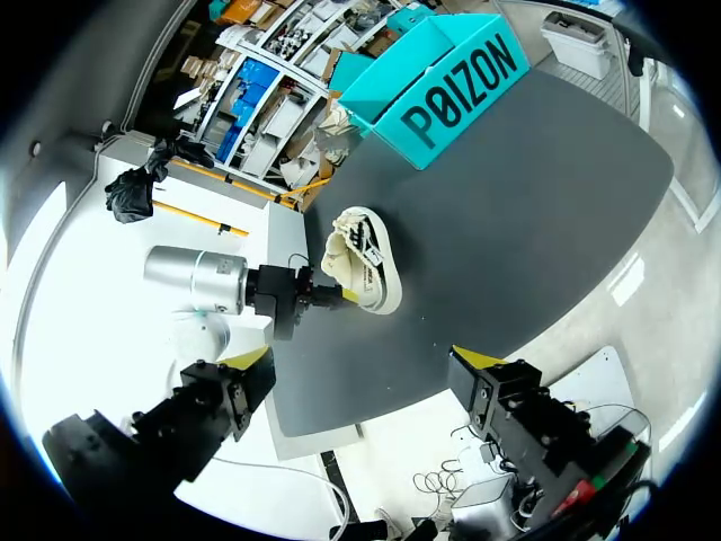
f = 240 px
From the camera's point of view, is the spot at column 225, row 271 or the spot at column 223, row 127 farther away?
spot at column 223, row 127
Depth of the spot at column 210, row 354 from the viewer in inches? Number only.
12.5
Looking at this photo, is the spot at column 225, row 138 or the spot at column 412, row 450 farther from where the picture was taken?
spot at column 225, row 138
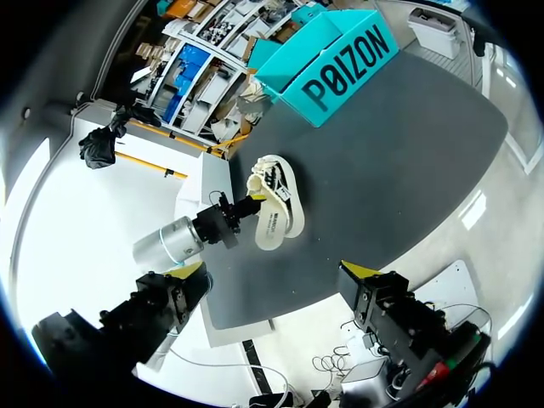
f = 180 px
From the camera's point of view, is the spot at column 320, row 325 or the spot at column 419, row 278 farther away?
spot at column 320, row 325
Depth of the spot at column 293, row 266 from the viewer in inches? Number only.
16.4
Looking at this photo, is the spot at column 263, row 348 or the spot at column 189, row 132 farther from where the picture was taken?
spot at column 189, row 132
